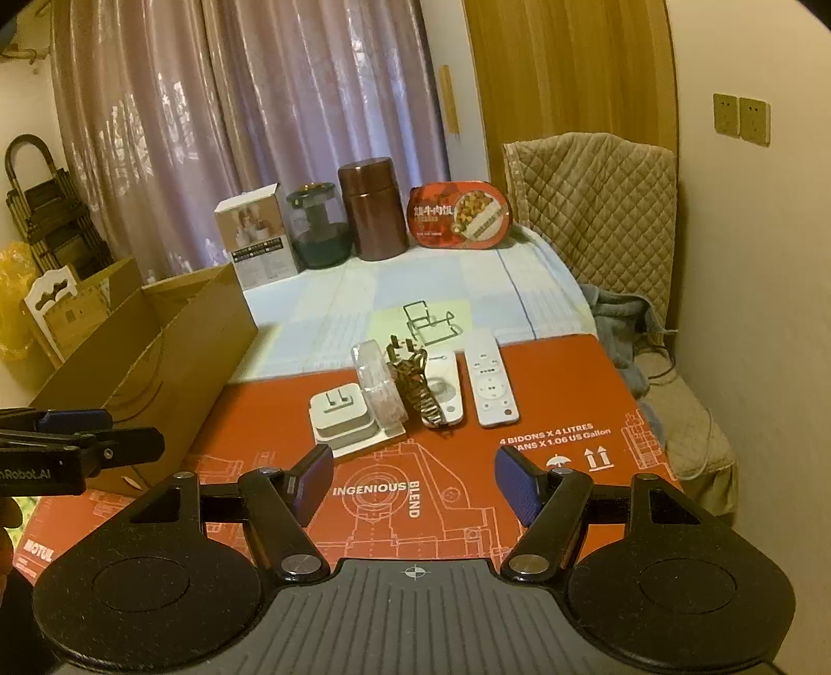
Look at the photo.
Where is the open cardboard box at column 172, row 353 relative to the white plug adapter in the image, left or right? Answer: left
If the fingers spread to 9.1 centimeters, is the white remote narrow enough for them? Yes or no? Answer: Yes
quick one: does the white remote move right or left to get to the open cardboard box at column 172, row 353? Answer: left
